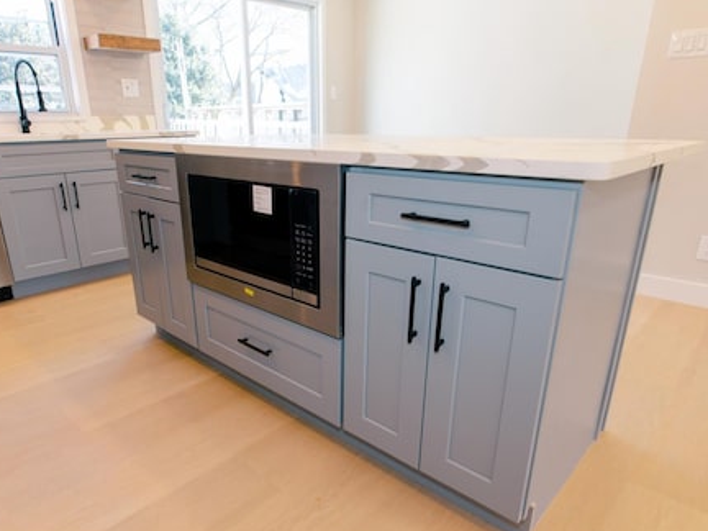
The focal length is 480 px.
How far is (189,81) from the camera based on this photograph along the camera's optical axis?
3907mm

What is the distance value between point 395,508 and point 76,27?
11.2ft

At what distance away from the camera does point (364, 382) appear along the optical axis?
54.6 inches

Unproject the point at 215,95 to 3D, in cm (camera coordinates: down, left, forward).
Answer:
(-142, 118, 411)

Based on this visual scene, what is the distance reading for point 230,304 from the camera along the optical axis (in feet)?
5.74

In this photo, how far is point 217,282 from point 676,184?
2566 mm

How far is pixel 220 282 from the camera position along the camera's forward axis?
1746mm

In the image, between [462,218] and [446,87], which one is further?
[446,87]

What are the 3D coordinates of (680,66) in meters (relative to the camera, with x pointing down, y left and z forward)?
(-1.03, -1.69, 2.74)

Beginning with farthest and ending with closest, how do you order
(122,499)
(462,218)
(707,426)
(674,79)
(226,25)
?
1. (226,25)
2. (674,79)
3. (707,426)
4. (122,499)
5. (462,218)

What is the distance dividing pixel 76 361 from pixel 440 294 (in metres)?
1.72

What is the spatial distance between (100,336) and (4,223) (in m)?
0.95

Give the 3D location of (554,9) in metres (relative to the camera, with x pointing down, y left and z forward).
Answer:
(-1.75, -1.36, 3.58)

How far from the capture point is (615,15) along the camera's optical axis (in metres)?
3.31

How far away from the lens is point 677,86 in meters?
2.77

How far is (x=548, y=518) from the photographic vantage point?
131 cm

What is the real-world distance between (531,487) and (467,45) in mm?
3785

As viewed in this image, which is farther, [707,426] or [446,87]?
[446,87]

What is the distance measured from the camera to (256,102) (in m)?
4.41

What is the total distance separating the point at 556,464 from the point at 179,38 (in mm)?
3851

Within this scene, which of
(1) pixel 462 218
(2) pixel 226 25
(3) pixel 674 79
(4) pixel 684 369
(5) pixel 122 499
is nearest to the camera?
(1) pixel 462 218

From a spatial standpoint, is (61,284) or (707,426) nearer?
(707,426)

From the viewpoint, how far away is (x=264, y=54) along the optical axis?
4415 millimetres
